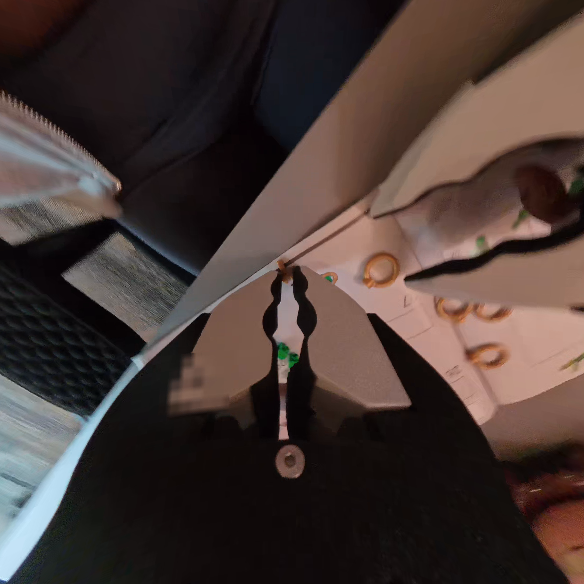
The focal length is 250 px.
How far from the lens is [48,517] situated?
0.866 ft

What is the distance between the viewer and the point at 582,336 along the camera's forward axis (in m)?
0.150

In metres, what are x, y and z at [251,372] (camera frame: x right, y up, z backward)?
(-0.012, -0.024, -0.072)

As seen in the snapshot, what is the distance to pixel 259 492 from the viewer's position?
0.045m

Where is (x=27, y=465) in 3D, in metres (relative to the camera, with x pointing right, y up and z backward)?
(-1.491, -0.976, -1.381)

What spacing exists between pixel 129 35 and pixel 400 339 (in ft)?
0.721

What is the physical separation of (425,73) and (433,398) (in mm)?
130

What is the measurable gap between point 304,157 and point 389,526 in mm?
132

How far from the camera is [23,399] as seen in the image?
46.46 inches

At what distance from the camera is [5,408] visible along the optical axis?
1210mm

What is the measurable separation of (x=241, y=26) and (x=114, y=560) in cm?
27.0

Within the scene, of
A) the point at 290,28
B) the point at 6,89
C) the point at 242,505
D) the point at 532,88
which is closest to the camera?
the point at 242,505

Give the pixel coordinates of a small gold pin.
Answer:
(283, 268)

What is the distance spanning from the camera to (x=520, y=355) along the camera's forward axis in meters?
0.157

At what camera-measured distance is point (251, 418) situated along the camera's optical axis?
2.87 inches

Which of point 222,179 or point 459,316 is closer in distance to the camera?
point 459,316

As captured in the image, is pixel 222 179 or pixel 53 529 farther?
pixel 222 179

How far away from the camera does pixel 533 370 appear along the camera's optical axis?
16.1 centimetres
